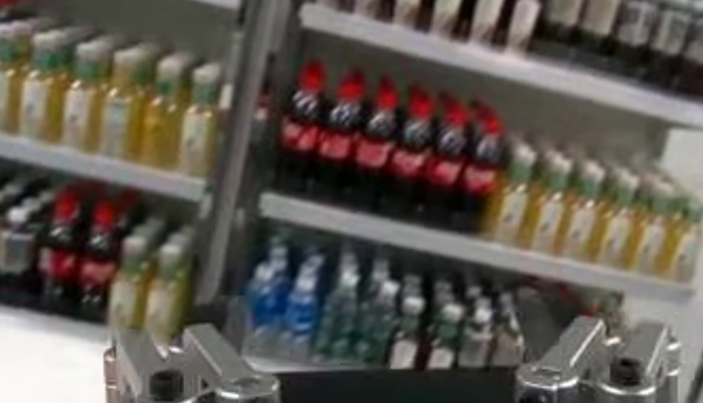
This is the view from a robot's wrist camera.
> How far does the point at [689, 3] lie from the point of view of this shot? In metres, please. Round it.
1.28 metres
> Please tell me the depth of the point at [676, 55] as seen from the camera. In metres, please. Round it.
1.30 metres
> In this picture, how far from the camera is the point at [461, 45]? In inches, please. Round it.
50 inches
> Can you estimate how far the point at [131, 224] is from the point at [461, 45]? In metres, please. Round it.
0.74 metres
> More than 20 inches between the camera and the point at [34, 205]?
yes
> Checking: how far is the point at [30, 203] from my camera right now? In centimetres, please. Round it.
140 centimetres
